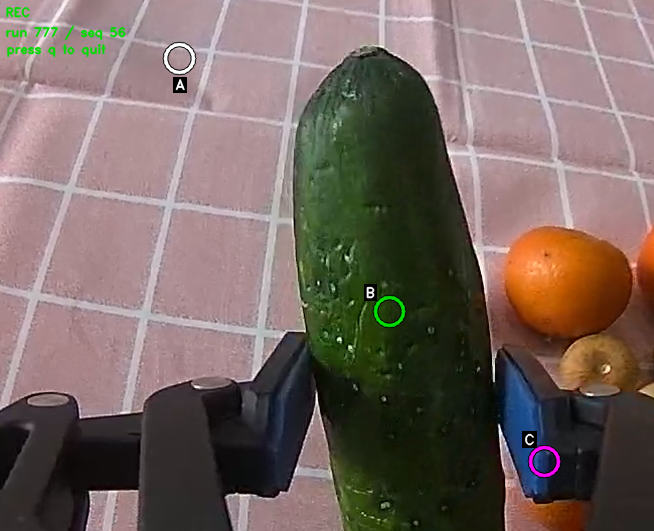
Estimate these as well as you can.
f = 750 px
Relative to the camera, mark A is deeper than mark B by 198 mm.
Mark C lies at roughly 99 mm from the camera.
